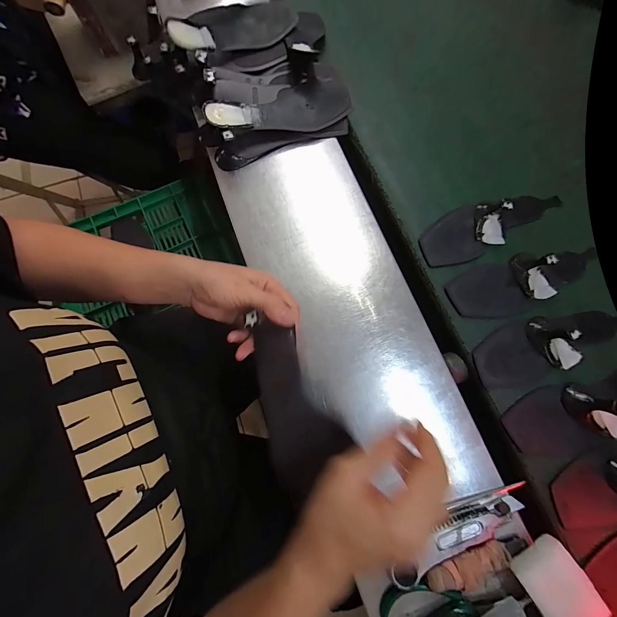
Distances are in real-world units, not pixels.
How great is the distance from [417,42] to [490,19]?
15.6 centimetres

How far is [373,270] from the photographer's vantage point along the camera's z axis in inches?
16.61

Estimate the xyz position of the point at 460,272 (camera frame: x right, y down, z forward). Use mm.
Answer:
(221, -53, 440)

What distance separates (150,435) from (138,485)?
3.5 centimetres

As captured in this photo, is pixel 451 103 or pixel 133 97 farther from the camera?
pixel 133 97

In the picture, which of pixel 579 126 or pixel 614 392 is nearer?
pixel 614 392

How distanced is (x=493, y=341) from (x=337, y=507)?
31.9 cm

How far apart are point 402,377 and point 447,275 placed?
0.168 meters

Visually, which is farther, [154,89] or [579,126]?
[154,89]

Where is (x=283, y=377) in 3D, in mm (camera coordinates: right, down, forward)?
(-25, 67, 294)

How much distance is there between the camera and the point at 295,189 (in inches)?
17.67

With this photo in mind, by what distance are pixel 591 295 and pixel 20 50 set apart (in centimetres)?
116.5

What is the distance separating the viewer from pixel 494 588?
325mm

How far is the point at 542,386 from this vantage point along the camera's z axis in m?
0.396

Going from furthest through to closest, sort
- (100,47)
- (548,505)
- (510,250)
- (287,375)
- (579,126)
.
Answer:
(100,47) > (579,126) > (510,250) > (548,505) > (287,375)

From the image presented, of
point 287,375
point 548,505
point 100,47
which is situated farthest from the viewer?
point 100,47

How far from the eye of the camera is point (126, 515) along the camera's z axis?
193 millimetres

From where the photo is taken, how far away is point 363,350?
1.283 ft

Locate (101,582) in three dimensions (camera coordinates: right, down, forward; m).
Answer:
(-0.115, 0.152, 0.169)

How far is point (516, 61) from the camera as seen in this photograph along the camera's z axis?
1.825 feet

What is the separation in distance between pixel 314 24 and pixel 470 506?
78.5 centimetres

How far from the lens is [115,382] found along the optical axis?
225mm

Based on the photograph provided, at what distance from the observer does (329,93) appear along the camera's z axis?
0.483m
